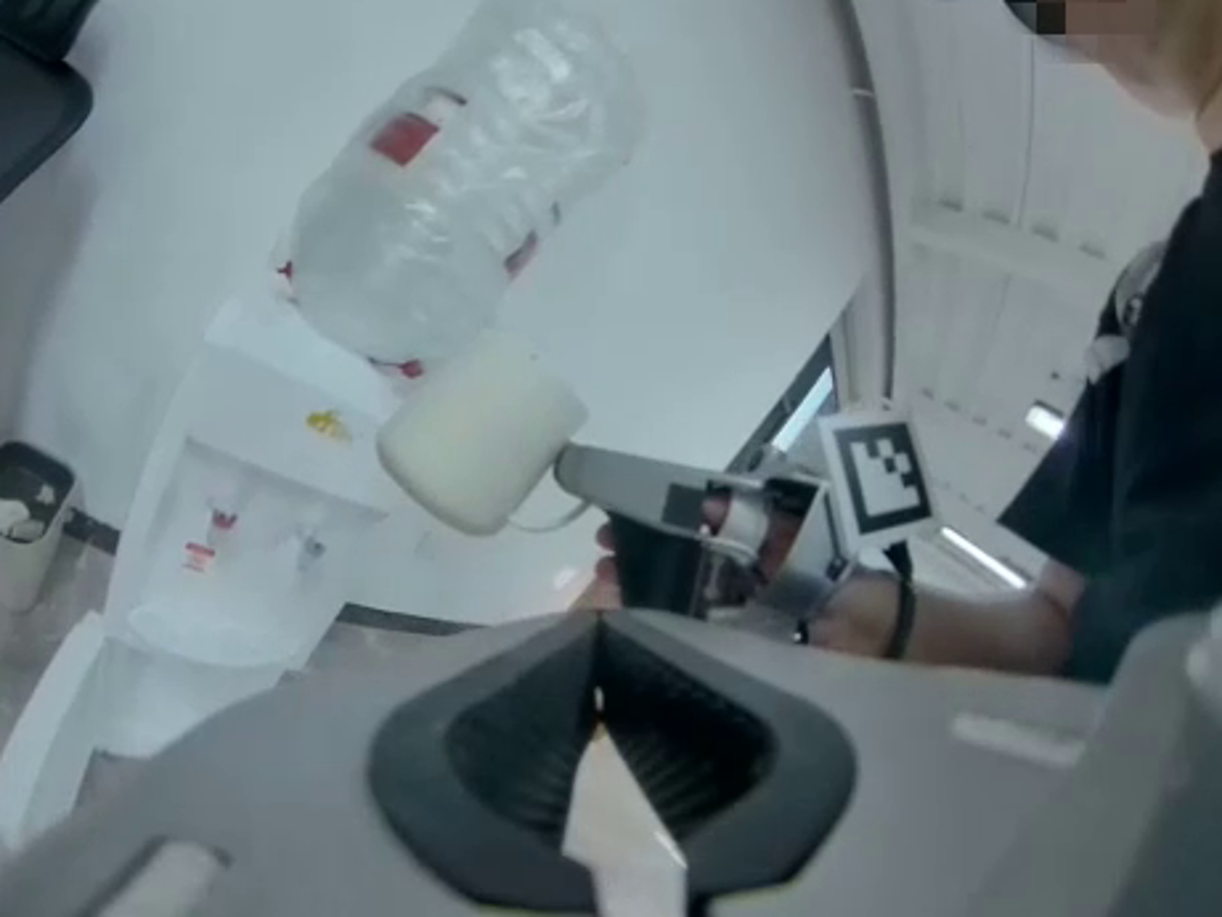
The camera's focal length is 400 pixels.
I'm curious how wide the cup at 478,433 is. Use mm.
79 mm
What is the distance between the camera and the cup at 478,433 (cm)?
18.9 cm
